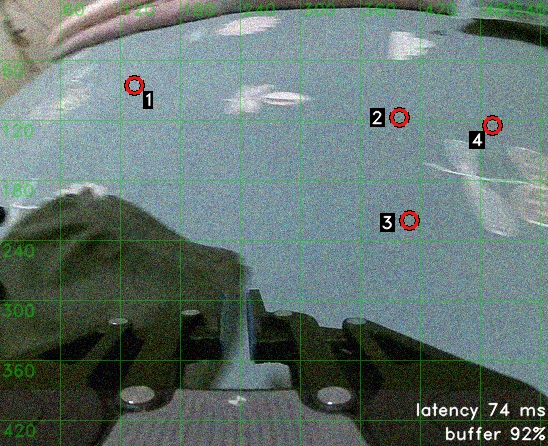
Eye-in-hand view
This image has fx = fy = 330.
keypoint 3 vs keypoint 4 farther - Keypoint 4
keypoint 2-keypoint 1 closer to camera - Keypoint 2
